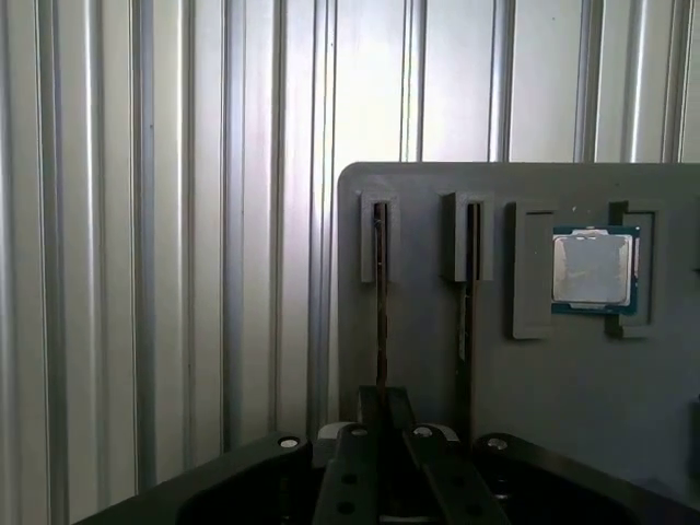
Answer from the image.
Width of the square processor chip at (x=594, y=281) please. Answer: Best guess: 3.3 centimeters.
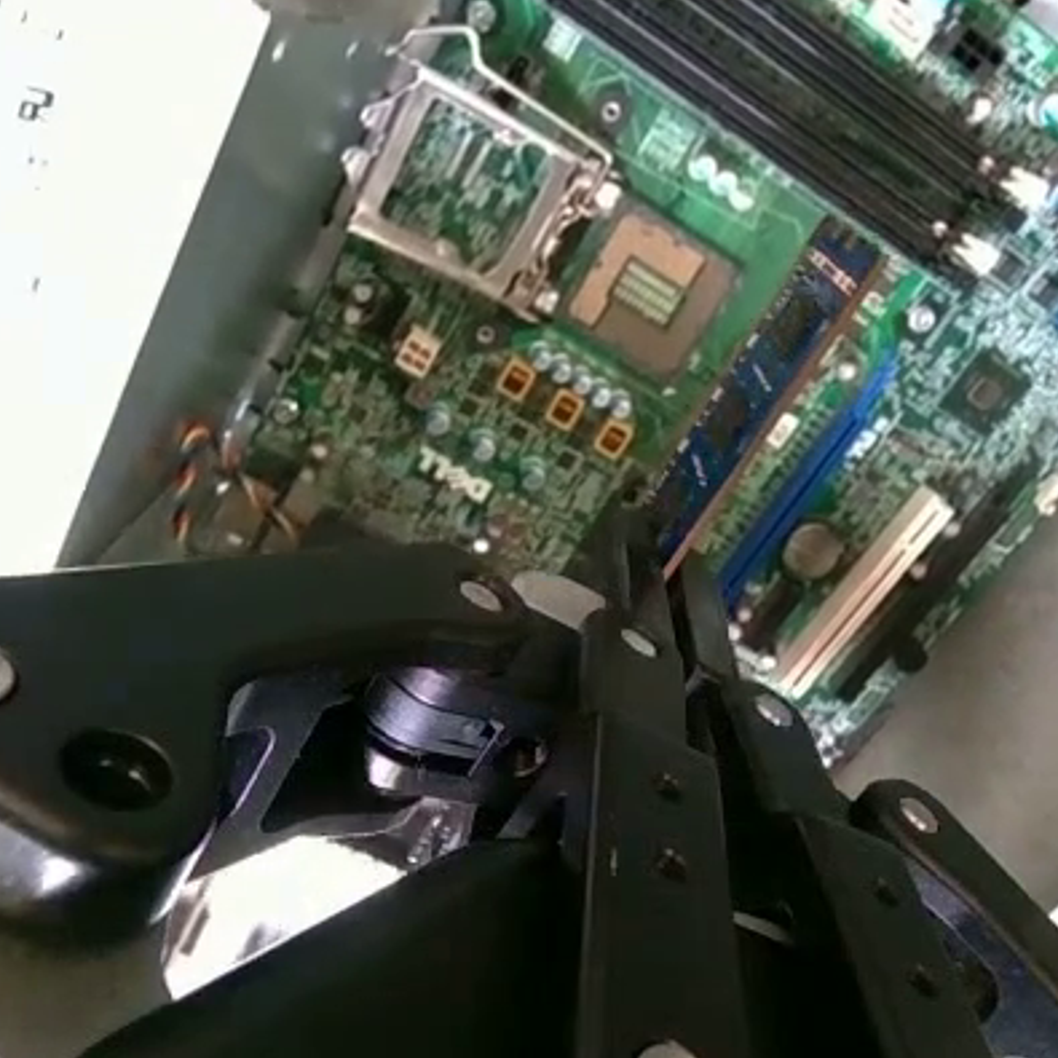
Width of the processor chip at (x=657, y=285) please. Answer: Best guess: 4.1 centimeters.
